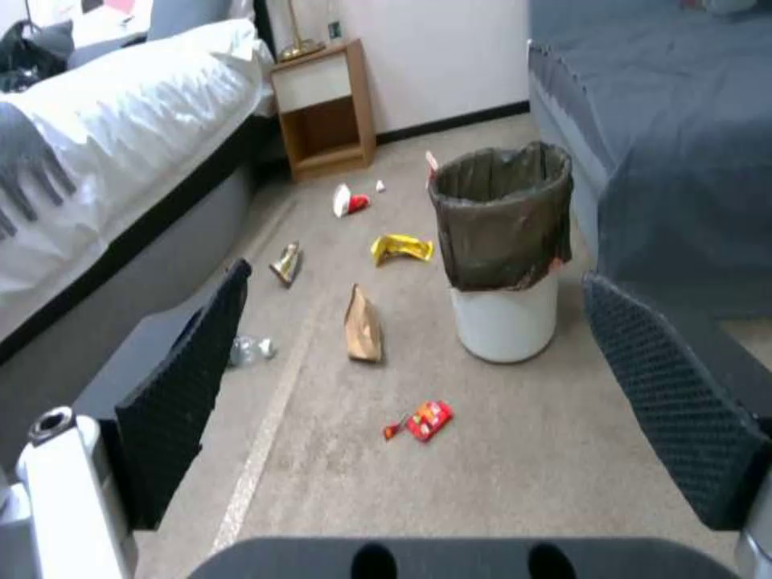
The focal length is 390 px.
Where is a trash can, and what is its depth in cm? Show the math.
Pixel: (503, 202)
Edge pixels: (444, 263), (569, 246)
Size in the image = √((569 − 444)² + (263 − 246)²) = 126 px
Physical size ≈ 21.2 cm
Depth = focal length × physical size ÷ size in the image = 390 × 21.2 ÷ 126 = 65.6 cm
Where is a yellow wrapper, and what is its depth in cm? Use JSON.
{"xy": [390, 246], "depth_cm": 113.4}
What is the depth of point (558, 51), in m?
1.21
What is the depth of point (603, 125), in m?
0.70
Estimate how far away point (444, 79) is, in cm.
194.6
